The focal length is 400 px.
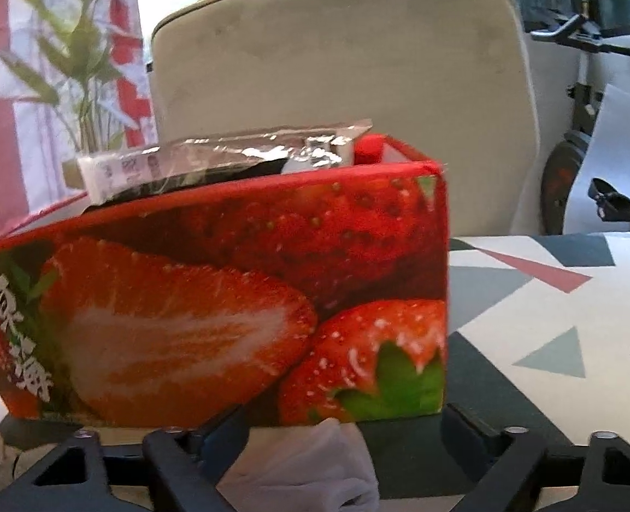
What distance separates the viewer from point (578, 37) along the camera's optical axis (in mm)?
964

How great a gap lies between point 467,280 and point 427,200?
0.220 meters

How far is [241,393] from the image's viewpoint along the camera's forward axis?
197 mm

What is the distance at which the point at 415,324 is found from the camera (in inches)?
6.93

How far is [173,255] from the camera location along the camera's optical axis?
0.172 meters

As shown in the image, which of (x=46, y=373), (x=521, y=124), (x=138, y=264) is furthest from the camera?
(x=521, y=124)

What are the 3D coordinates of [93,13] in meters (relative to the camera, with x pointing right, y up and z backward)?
(-0.461, 0.519, -0.645)

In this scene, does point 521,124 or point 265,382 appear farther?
point 521,124

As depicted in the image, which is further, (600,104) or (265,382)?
(600,104)

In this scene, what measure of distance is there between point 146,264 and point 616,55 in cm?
164.4

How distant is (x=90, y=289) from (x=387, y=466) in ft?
0.552

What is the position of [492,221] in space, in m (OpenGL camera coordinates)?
(0.230, 0.050, -0.497)

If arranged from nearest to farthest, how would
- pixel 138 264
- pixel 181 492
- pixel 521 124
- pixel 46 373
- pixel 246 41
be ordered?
pixel 181 492
pixel 138 264
pixel 46 373
pixel 246 41
pixel 521 124

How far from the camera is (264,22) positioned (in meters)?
0.358

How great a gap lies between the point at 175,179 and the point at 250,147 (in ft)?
0.234

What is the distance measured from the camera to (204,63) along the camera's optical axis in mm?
400

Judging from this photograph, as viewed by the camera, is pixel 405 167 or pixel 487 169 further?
pixel 487 169

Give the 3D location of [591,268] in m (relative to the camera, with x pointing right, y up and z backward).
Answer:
(0.272, -0.003, -0.337)

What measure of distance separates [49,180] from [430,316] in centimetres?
69.1

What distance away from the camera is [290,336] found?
183mm

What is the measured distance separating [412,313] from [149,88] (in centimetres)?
91.8

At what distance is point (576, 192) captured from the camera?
964 millimetres

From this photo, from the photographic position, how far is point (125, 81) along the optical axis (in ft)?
2.543
